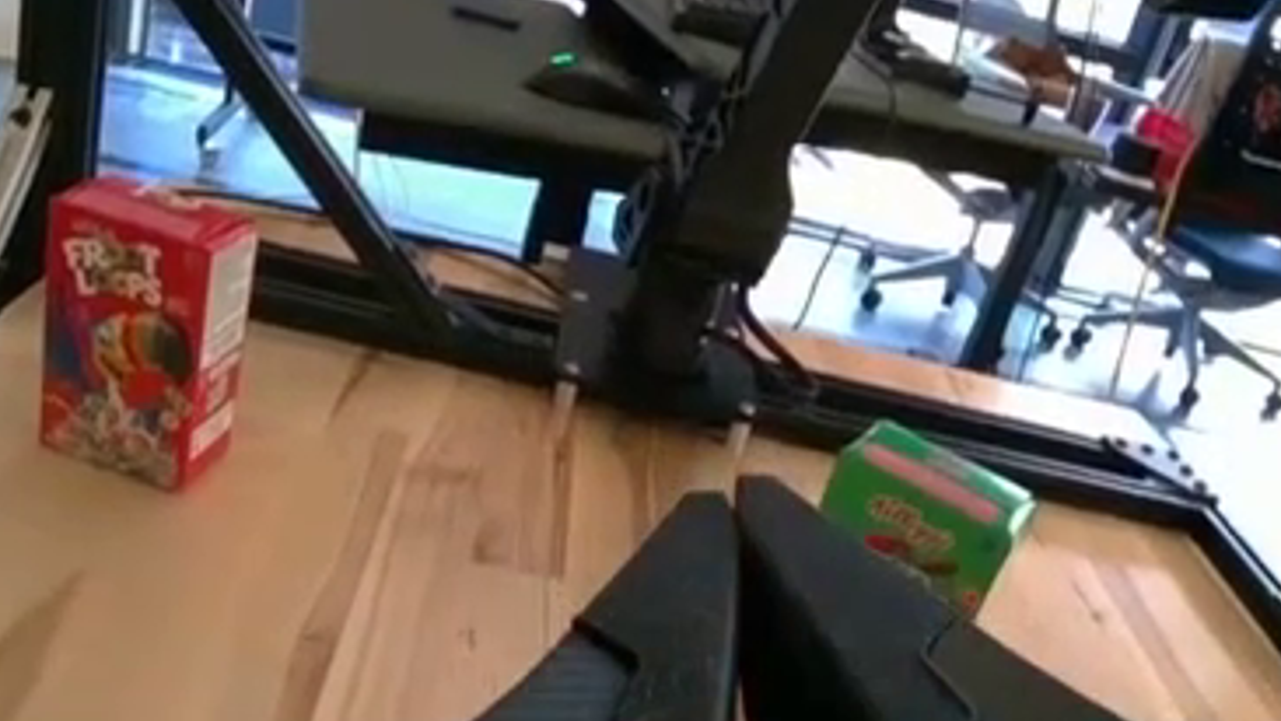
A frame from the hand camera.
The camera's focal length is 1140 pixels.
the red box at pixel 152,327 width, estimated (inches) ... 3.2
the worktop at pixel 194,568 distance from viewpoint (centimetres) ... 46.5
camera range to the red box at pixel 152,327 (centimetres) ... 47.5
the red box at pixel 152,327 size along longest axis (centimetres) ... 12.7
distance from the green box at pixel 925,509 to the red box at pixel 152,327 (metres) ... 0.324
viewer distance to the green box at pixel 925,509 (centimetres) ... 43.3
